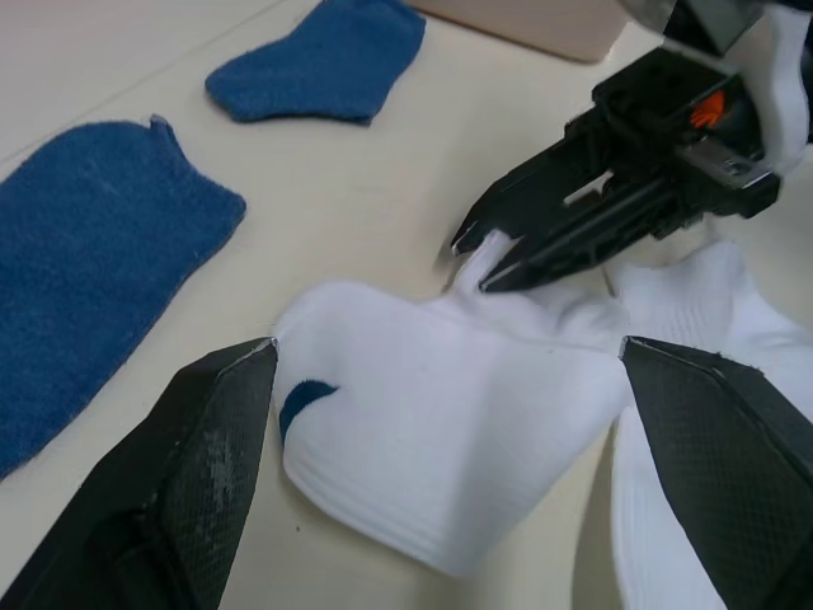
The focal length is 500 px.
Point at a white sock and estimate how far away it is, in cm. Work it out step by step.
Location: (445, 409)
Edges: (333, 283), (553, 483)
Apparent size = √((553 - 333)² + (483 - 283)²) = 297 px
Real size ≈ 10.4 cm
Distance = focal length · real size / apparent size = 500 · 10.4 / 297 = 17.5 cm
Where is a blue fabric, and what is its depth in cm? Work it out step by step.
Location: (334, 69)
Edges: (230, 61), (410, 61)
Apparent size = 410 - 230 = 180 px
Real size ≈ 11.3 cm
Distance = focal length · real size / apparent size = 500 · 11.3 / 180 = 31.4 cm
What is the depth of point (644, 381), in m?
0.093
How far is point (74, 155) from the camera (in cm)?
21.2
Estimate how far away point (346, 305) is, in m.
0.188
